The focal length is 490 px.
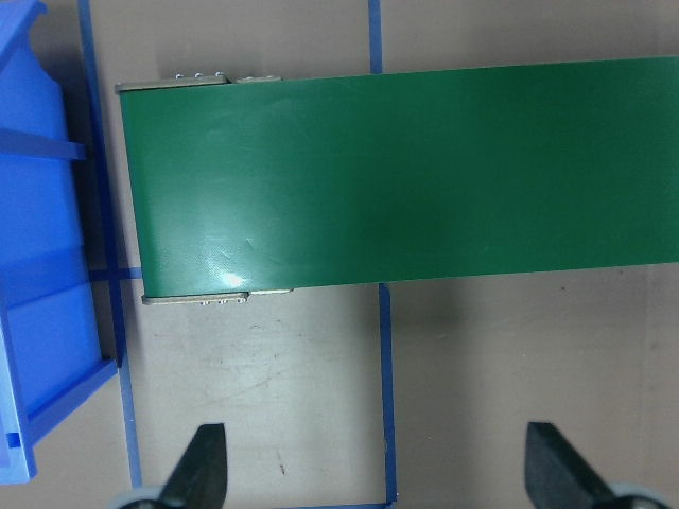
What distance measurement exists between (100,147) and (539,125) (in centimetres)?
35.5

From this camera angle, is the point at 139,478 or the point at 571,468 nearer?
the point at 571,468

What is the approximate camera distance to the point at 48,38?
16.02 inches

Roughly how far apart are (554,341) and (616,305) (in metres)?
0.064

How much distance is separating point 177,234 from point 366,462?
274 millimetres

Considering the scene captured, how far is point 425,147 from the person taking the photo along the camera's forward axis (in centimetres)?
35.7

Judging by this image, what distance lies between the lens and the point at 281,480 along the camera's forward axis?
0.464 metres

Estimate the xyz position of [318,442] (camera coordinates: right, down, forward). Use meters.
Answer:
(-0.022, 0.174, 0.459)

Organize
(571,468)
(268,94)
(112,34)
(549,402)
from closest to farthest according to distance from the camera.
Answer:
(571,468) → (268,94) → (112,34) → (549,402)

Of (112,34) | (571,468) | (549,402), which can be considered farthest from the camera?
(549,402)

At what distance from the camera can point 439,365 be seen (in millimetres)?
450

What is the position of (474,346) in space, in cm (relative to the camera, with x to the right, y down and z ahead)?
(12.1, 8.2, 44.8)

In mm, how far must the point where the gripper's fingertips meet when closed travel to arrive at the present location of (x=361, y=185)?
228

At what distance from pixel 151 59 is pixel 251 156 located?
0.142 m

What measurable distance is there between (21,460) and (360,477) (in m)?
0.280

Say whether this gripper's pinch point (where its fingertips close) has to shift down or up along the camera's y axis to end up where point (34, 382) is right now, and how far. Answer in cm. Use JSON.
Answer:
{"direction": "down", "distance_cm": 3.0}

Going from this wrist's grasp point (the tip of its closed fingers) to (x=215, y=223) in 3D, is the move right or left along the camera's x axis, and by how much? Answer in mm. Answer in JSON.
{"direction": "left", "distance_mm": 105}

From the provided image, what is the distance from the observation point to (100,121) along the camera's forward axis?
16.41 inches

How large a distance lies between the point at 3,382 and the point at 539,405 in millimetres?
426

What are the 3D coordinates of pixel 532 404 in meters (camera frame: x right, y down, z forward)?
(0.176, 0.137, 0.456)

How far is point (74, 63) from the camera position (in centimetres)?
41.0

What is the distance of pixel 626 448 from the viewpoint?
1.521ft

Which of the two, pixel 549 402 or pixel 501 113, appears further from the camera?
pixel 549 402

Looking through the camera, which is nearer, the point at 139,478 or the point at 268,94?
the point at 268,94

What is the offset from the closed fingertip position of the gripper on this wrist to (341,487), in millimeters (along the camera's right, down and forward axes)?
(-14, 161, 305)

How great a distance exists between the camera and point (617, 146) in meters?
0.358

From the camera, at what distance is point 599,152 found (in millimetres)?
358
